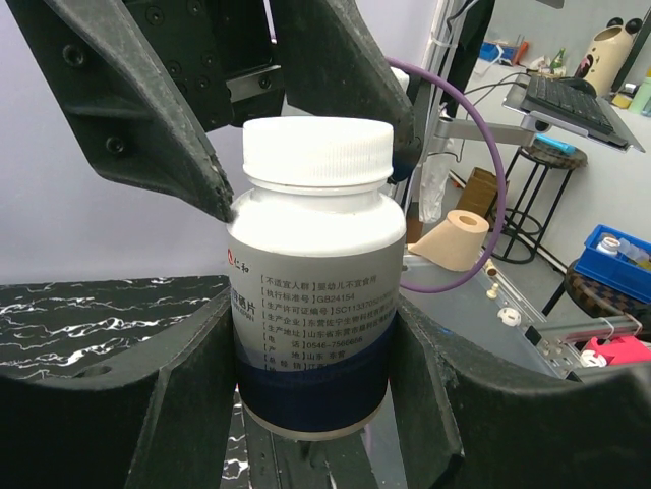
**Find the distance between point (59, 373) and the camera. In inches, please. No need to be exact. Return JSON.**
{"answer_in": 22}

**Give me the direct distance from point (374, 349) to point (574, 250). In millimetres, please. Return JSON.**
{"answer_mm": 2694}

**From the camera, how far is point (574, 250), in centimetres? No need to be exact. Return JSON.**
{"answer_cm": 234}

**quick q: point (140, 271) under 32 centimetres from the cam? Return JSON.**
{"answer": false}

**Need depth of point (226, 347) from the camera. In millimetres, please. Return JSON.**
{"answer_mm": 114}

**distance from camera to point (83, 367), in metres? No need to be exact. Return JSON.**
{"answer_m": 0.57}

